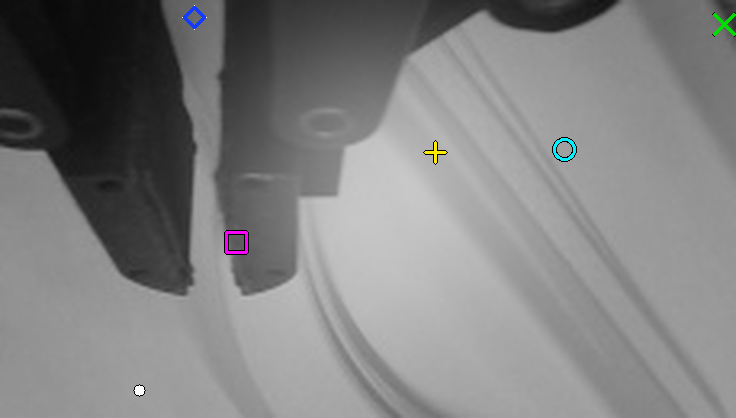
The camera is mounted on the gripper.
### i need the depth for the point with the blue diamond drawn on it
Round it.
Around 10 centimetres

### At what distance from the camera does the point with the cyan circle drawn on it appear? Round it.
Around 15 centimetres

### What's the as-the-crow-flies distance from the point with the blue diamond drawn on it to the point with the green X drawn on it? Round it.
Around 10 centimetres

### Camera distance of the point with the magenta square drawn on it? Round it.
Around 9 centimetres

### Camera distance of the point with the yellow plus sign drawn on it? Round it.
Around 14 centimetres

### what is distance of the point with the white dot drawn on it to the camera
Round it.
Around 14 centimetres

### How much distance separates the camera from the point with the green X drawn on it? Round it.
Around 14 centimetres

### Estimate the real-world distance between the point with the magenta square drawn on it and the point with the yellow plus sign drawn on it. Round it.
Around 6 centimetres

